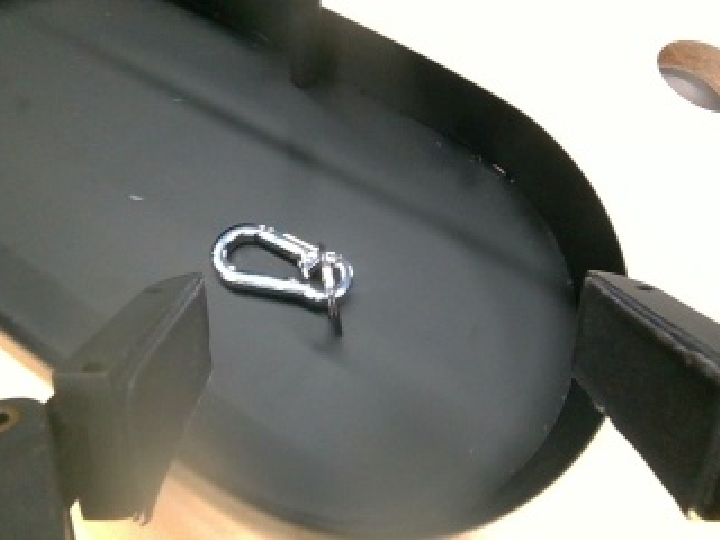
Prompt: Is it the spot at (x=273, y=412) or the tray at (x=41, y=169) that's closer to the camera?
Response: the spot at (x=273, y=412)

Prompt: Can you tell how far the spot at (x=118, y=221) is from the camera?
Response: 17.2 centimetres

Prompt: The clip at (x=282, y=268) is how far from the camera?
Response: 17.1 centimetres

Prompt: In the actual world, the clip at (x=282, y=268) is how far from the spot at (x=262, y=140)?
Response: 5.7 centimetres

